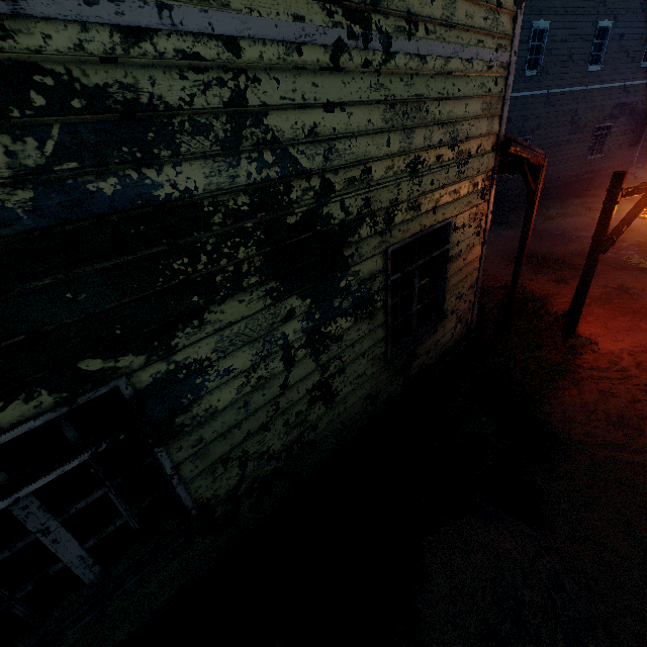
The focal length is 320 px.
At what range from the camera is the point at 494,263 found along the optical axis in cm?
1120

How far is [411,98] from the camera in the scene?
9.75ft

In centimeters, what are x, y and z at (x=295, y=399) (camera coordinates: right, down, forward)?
(-27, 73, 310)

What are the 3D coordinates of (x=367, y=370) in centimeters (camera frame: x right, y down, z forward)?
(53, 57, 389)

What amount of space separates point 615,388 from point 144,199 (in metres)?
7.63

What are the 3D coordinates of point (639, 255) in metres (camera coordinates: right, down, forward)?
(10.27, -2.22, 10.52)

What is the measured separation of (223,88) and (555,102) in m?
19.2

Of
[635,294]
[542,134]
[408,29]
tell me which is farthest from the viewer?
[542,134]

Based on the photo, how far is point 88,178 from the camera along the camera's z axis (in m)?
1.55

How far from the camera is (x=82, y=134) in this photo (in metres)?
1.49

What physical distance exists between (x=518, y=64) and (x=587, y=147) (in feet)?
23.2

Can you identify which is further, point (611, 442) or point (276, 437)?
point (611, 442)

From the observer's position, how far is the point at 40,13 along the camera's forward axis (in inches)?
50.5

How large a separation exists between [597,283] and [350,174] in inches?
393

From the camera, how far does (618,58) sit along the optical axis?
49.9 feet

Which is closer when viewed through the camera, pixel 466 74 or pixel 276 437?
pixel 276 437

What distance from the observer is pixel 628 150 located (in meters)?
18.3

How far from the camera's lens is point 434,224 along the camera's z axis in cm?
394

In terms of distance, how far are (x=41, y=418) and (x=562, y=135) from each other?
21573mm

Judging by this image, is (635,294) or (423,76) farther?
(635,294)

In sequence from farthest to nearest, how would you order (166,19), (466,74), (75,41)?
(466,74)
(166,19)
(75,41)

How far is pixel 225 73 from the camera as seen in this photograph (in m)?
1.83

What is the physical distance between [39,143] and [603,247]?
789cm
